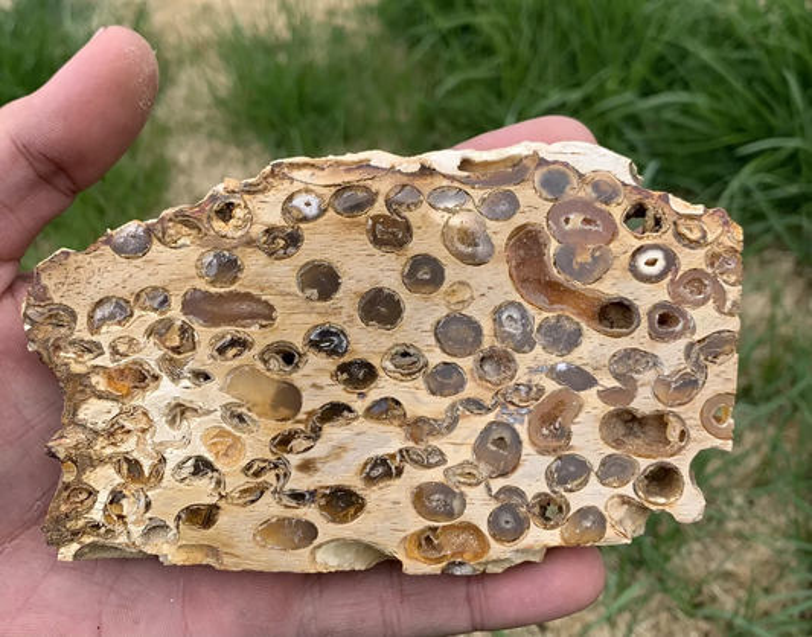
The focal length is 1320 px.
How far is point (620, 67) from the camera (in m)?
0.372
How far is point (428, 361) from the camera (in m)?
0.281
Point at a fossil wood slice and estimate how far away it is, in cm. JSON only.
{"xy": [389, 363], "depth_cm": 28.1}
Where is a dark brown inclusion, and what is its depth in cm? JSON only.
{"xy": [559, 290], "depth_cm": 27.9}
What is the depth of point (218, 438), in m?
0.282
